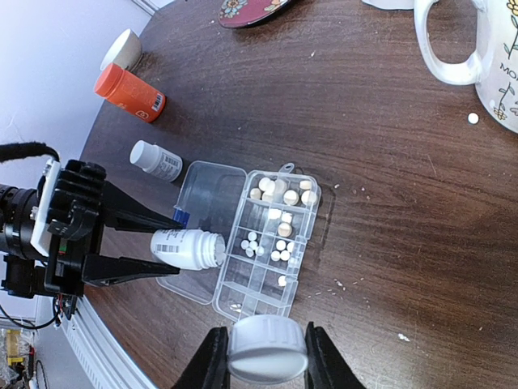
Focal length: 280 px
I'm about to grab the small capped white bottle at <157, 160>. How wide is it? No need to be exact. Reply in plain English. The small capped white bottle at <157, 160> is approximately 3 centimetres in width.
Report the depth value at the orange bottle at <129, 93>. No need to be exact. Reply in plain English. Looking through the camera, the orange bottle at <129, 93> is about 35 centimetres away.
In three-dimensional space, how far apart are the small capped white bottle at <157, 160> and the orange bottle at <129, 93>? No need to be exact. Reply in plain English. The distance separating the small capped white bottle at <157, 160> and the orange bottle at <129, 93> is roughly 14 centimetres.
